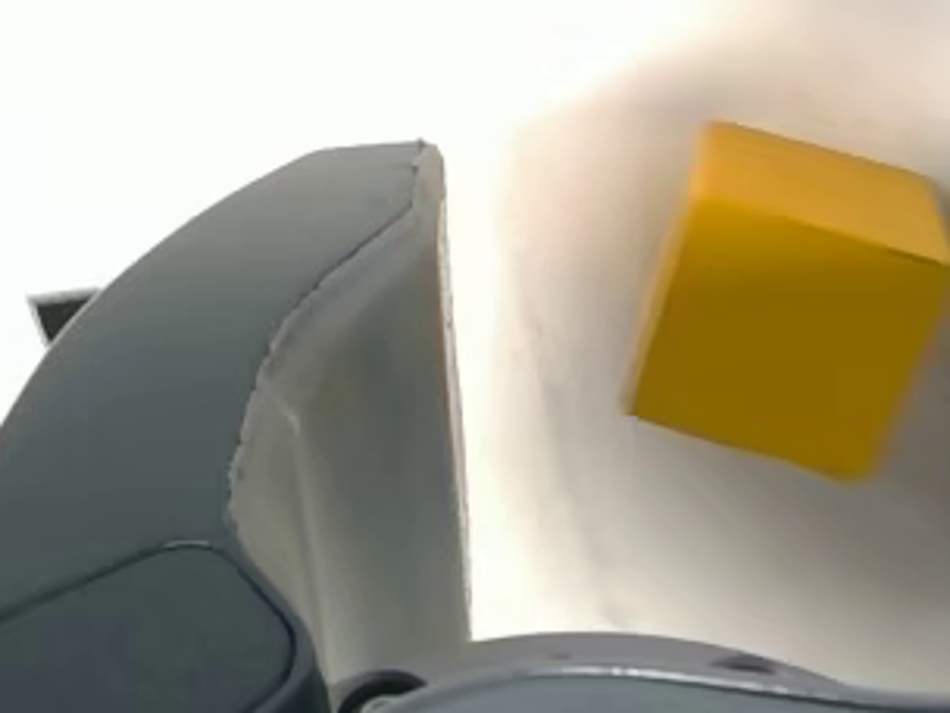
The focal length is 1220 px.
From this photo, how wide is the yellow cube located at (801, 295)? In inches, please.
about 1.6 in
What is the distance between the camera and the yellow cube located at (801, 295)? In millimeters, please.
about 182 mm
